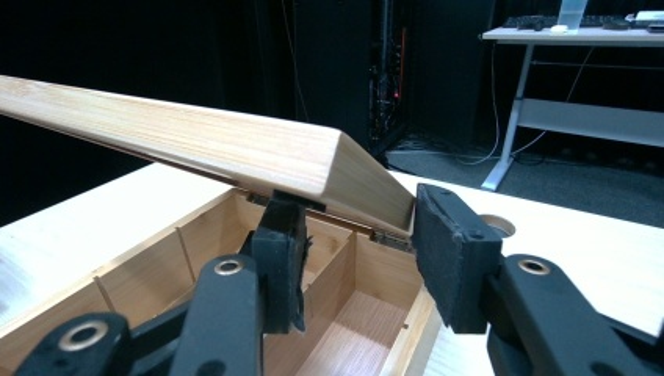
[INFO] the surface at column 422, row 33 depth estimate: 204.7 cm
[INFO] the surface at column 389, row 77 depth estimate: 210.8 cm
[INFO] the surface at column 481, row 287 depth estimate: 7.2 cm
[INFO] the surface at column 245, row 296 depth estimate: 6.0 cm
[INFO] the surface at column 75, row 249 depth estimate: 40.1 cm
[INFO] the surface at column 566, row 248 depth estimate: 37.4 cm
